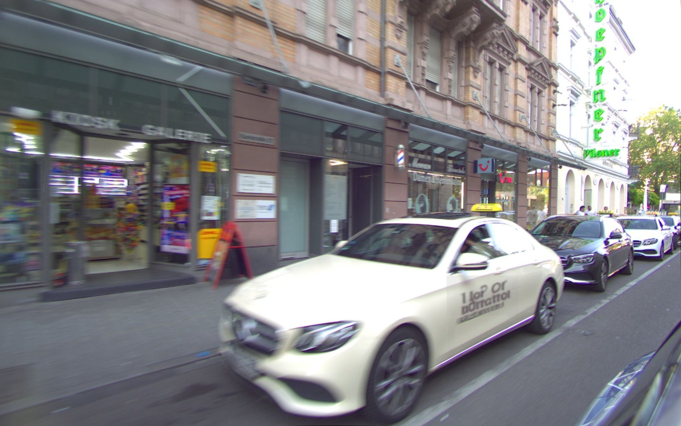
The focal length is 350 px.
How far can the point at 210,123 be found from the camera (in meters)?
6.46

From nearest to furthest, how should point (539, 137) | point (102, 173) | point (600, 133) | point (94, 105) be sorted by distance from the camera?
point (94, 105)
point (102, 173)
point (539, 137)
point (600, 133)

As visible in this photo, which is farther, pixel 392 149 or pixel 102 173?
pixel 102 173

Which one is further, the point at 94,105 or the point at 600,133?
the point at 600,133

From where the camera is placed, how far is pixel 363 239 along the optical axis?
4.44 meters

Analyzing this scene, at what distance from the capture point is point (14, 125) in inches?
186

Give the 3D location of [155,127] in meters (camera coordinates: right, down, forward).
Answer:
(-2.88, -1.25, 5.62)

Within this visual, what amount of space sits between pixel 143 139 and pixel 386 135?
585cm

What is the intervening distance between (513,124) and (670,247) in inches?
276

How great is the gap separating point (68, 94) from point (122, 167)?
936cm

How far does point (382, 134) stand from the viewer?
9494 millimetres

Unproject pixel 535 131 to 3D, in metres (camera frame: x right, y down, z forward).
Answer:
(9.58, -3.57, 16.96)

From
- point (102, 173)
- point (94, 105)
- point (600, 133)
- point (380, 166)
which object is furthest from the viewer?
point (600, 133)

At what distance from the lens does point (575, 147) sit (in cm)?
2076

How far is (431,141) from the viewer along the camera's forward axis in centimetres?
1102

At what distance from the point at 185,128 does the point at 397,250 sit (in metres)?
4.14

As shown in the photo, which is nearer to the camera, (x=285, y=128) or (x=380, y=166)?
(x=285, y=128)

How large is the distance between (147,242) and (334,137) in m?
4.76

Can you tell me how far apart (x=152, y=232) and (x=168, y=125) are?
2.07 meters

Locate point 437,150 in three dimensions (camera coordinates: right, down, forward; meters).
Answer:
(3.90, -2.15, 13.53)

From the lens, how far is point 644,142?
49128 millimetres

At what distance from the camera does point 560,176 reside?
1933cm

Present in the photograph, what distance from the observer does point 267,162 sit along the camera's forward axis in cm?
717
